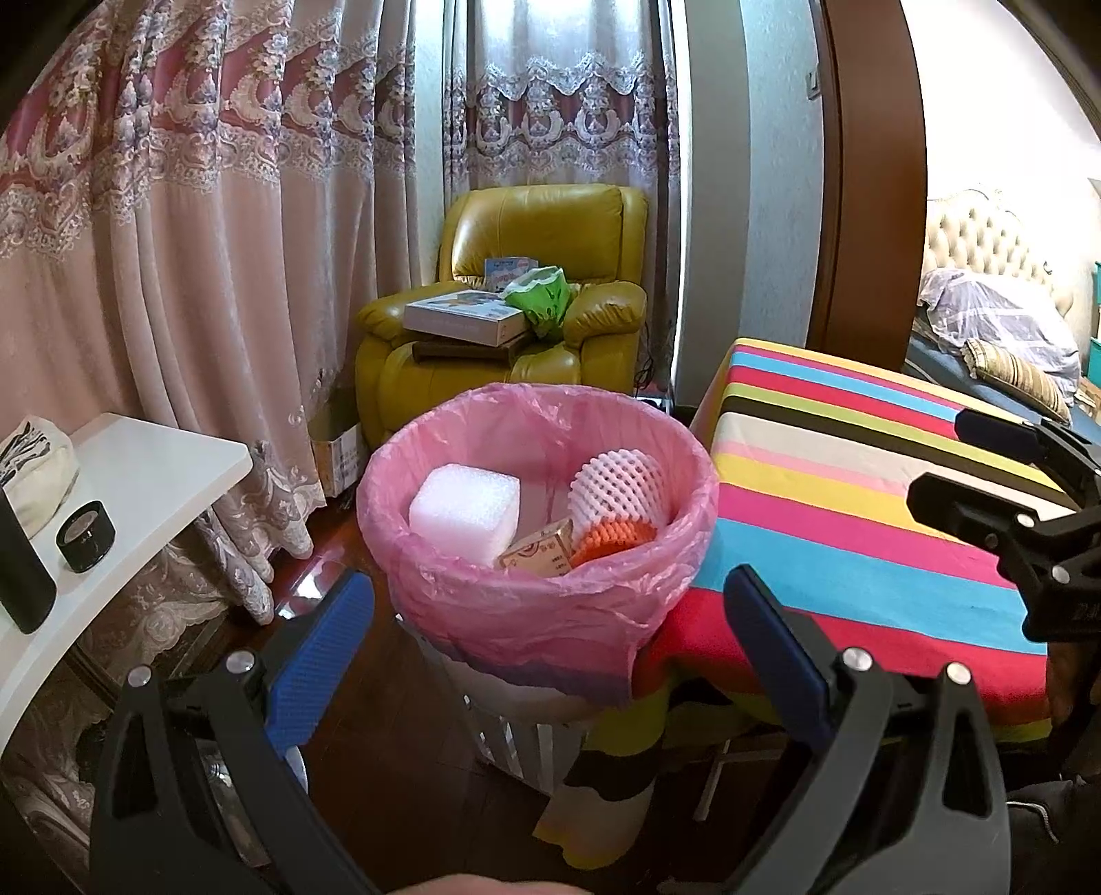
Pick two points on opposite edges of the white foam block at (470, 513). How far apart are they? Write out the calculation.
Actual size ≈ 8.0 cm
Opposite edges: (414, 499), (517, 526)
Size in the image = √((517 - 414)² + (526 - 499)²) = 106 px
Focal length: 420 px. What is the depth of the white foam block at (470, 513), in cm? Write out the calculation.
Depth = focal length · actual size / size in the image = 420 · 8.0 / 106 = 31.7 cm
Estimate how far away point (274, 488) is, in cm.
94.0
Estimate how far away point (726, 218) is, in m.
1.377
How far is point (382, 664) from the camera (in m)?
0.870
